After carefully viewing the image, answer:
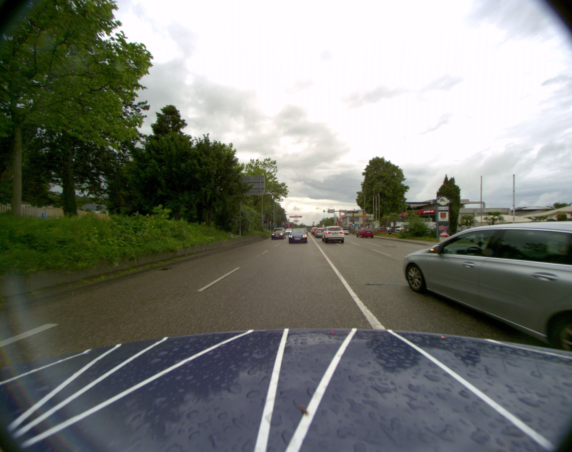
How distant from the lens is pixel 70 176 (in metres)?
17.2

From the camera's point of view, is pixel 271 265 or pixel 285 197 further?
pixel 285 197

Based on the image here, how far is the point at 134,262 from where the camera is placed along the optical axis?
7.55 meters

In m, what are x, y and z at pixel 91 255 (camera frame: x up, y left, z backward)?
(-0.85, 6.03, -6.18)

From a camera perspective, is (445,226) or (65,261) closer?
(65,261)

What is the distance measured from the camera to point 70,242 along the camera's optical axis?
589 cm

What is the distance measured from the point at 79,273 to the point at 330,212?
4538cm

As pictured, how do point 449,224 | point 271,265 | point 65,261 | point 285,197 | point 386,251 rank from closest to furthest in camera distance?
point 65,261 → point 271,265 → point 386,251 → point 449,224 → point 285,197

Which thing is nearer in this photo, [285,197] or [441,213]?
[441,213]

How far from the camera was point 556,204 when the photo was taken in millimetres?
16269

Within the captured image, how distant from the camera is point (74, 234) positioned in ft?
20.5

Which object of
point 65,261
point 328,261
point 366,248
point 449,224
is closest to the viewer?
point 65,261

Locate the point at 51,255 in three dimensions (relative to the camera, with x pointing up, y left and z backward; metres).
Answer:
(-0.72, 6.33, -5.40)

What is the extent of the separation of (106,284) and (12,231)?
109 inches

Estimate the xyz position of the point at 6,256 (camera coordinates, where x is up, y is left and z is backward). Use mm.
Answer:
(-691, 6864, -4906)

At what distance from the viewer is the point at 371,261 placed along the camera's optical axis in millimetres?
9384

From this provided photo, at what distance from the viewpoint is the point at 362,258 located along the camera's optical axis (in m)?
10.2

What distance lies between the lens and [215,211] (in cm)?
1881

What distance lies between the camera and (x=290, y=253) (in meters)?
12.7

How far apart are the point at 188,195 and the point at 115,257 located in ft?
30.5

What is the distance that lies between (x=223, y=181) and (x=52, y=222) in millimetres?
9982

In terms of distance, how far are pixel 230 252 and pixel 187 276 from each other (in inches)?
261

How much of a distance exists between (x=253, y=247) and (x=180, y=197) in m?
6.75
